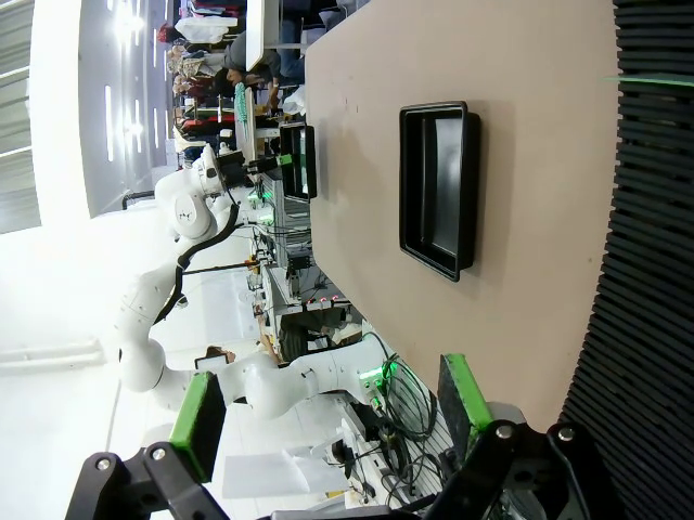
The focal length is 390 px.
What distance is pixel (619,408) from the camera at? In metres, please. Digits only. 0.228
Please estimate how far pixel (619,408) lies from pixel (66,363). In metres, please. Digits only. 5.140
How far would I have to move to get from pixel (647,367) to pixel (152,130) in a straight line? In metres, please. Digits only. 7.684
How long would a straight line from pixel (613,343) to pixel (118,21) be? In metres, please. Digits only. 6.423
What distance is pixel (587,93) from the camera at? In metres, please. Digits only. 0.240
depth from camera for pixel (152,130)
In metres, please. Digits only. 6.323
